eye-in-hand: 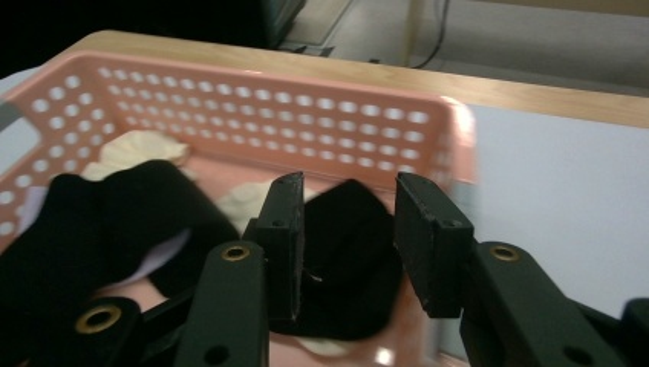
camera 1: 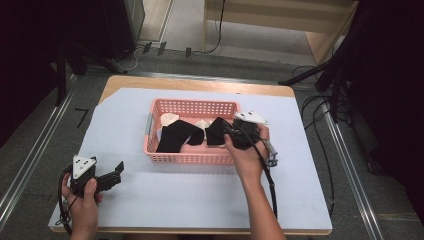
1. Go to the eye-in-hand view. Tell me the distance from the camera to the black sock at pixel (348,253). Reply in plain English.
The black sock at pixel (348,253) lies at roughly 19.6 cm from the camera.
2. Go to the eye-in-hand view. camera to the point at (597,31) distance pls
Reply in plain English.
The range from the camera to the point at (597,31) is 160.6 cm.
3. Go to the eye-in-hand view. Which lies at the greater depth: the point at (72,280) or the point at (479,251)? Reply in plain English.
Ranking the point at (72,280) and the point at (479,251) by depth, the farther comes out as the point at (72,280).
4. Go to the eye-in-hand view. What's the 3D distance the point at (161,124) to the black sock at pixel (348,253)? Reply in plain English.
Between the point at (161,124) and the black sock at pixel (348,253), the distance is 19.3 cm.
